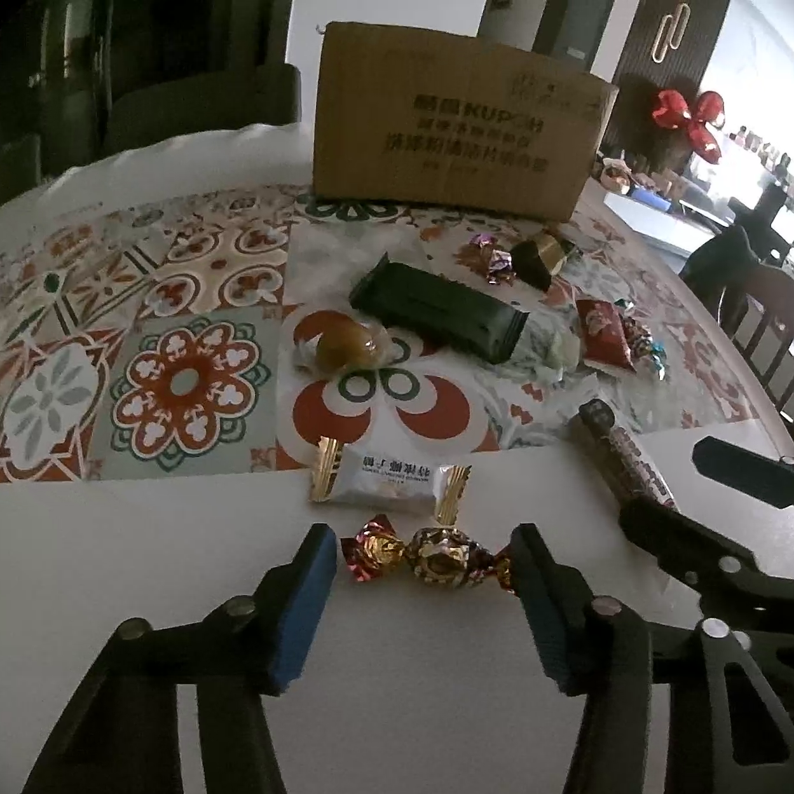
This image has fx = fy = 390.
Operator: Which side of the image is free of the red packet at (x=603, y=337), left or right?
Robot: Left.
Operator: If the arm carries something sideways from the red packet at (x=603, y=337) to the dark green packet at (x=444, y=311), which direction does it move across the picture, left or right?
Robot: Left.
